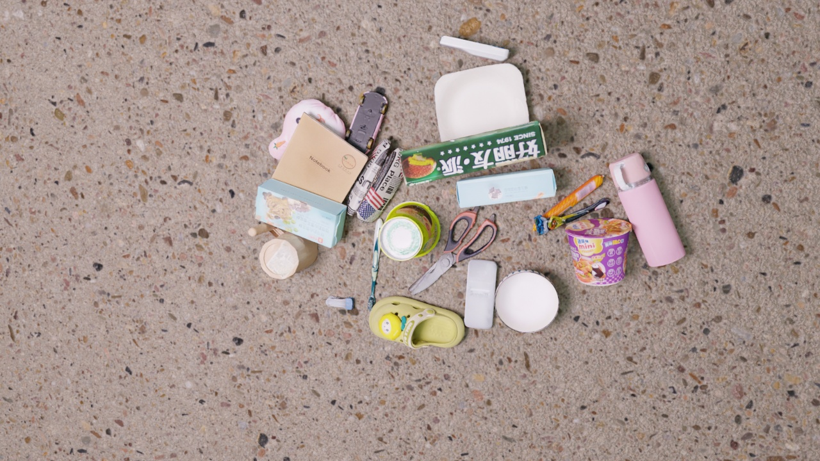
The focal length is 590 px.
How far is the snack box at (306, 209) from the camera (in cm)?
113.6
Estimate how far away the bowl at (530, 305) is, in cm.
109.8
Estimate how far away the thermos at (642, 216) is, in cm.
102.8
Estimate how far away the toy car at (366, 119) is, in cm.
111.6
